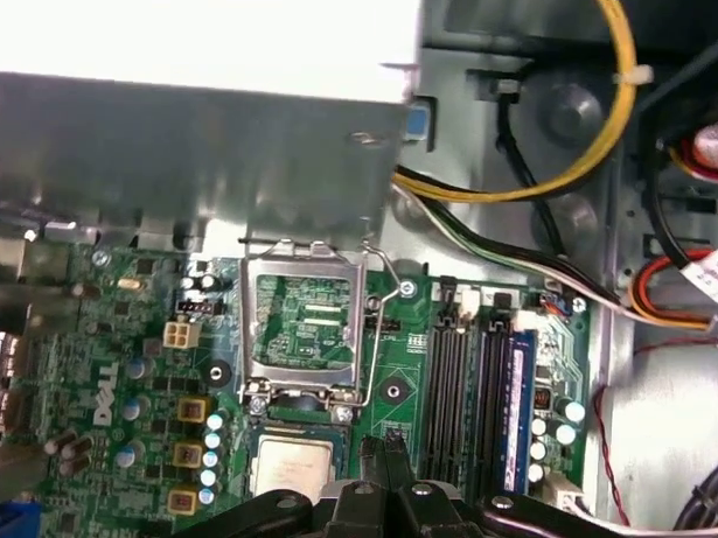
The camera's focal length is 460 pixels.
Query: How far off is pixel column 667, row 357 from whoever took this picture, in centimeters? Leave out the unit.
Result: 20.5
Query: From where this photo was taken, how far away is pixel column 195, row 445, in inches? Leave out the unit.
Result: 7.2
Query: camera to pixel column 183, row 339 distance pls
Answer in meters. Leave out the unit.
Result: 0.189
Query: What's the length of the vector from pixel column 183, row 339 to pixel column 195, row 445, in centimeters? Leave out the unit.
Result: 4.3
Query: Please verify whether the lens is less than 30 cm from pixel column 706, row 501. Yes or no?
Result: yes
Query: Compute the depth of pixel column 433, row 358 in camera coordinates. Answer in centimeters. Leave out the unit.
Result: 19.0
